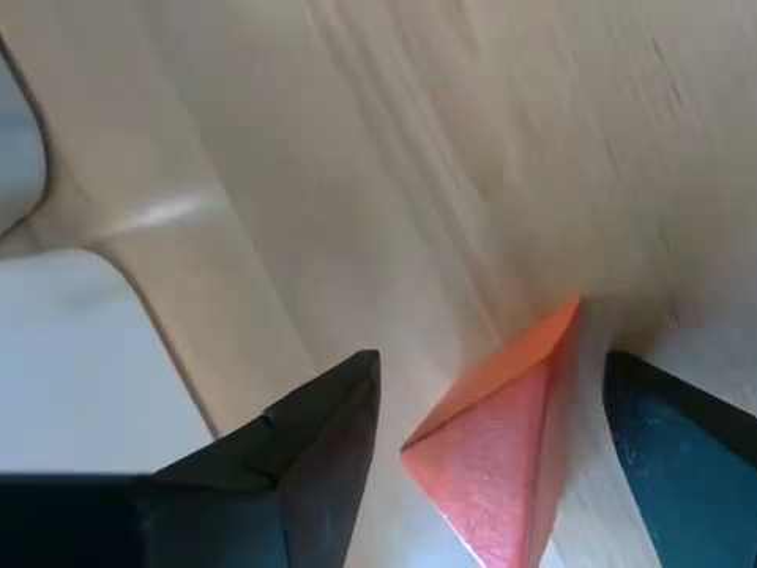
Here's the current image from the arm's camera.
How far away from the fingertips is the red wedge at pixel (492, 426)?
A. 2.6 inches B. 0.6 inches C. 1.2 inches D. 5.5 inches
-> C
